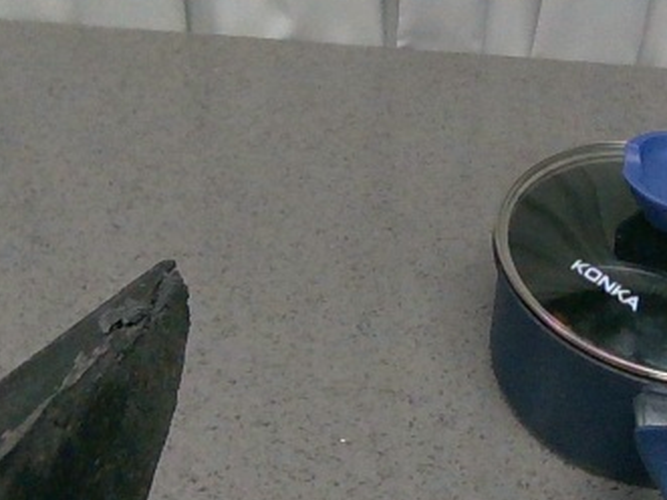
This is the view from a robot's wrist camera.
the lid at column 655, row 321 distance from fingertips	26.9 centimeters
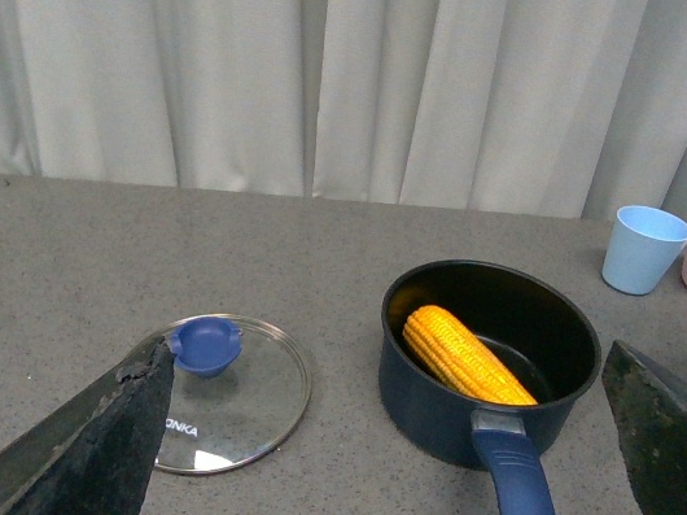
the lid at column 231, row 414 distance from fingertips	34.1 centimeters
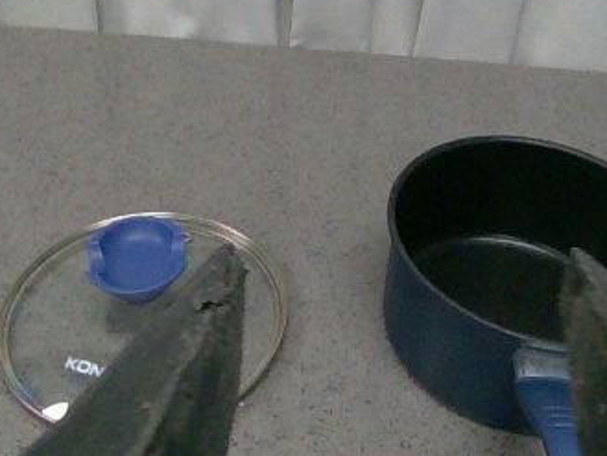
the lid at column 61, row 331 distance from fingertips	37.2 centimeters
